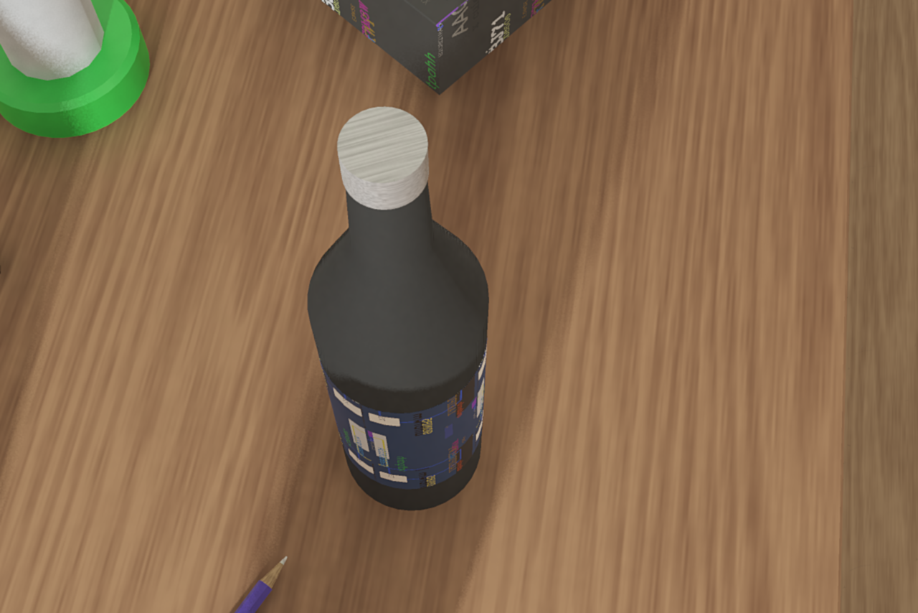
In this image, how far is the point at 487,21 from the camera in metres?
0.752

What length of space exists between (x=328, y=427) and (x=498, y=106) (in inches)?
9.38

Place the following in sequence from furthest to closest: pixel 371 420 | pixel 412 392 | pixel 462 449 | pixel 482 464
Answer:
pixel 482 464
pixel 462 449
pixel 371 420
pixel 412 392

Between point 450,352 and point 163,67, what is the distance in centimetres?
39.2

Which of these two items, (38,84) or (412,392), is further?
(38,84)

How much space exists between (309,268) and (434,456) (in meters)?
0.185

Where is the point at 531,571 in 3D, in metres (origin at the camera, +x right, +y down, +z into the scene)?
(0.039, 0.141, 0.637)

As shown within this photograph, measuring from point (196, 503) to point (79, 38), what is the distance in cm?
28.7

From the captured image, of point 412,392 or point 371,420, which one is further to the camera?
point 371,420

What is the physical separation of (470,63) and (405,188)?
0.394 meters

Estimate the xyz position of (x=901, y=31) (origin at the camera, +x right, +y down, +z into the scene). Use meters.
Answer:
(0.647, -0.403, 1.754)

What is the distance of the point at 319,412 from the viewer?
676mm

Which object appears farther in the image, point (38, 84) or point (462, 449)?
point (38, 84)

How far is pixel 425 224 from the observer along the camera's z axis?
0.431 metres

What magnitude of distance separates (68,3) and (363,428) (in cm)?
32.8

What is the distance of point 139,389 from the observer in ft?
2.237

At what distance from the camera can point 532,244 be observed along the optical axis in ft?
2.371

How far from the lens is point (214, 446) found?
667 millimetres

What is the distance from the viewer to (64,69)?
2.383 ft

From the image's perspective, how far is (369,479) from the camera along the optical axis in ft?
2.036

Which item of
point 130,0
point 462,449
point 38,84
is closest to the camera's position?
point 462,449

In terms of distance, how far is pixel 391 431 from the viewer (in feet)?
1.763

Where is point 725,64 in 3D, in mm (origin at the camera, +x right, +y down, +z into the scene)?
(174, -158, 781)
